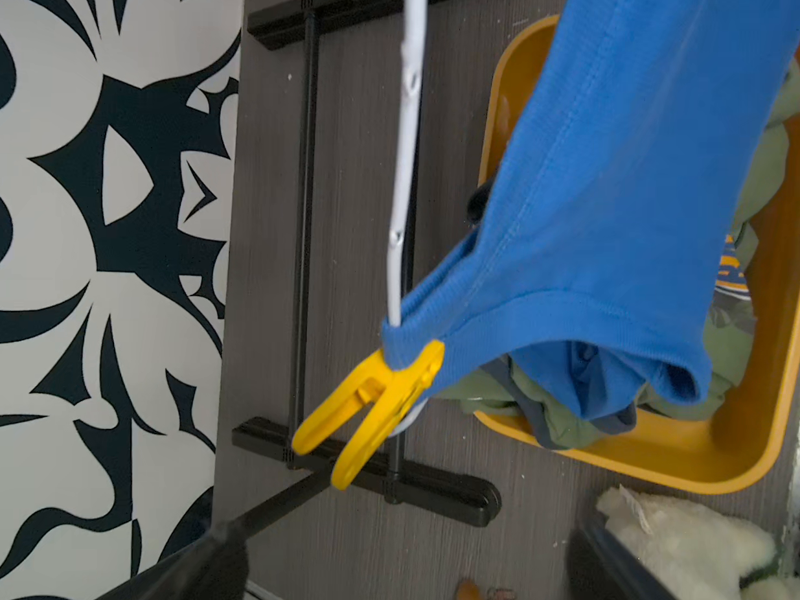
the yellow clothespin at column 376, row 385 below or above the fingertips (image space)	above
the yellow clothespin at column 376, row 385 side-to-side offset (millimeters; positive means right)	-8
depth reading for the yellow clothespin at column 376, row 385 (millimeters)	145
